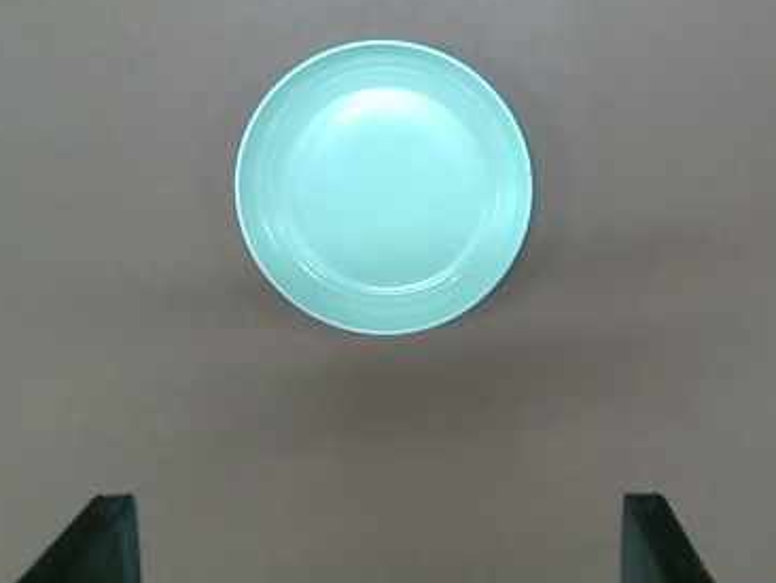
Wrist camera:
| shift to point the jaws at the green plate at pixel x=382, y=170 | Left by 2.6 cm / up by 4.8 cm |
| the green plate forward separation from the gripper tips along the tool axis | 40.6 cm |
